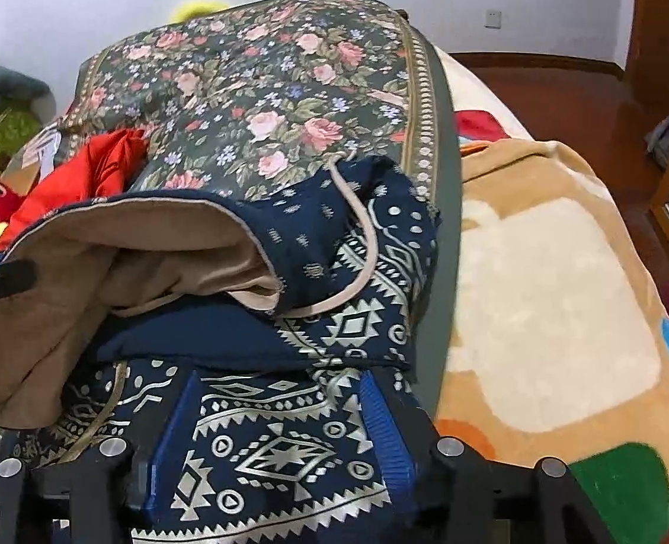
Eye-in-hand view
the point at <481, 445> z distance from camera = 0.192 m.
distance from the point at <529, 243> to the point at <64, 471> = 0.323 m.
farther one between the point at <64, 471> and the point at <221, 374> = The point at <221, 374>.
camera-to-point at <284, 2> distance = 0.642 m.
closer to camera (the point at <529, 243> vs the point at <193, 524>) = The point at <193, 524>.
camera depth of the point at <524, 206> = 0.296 m.
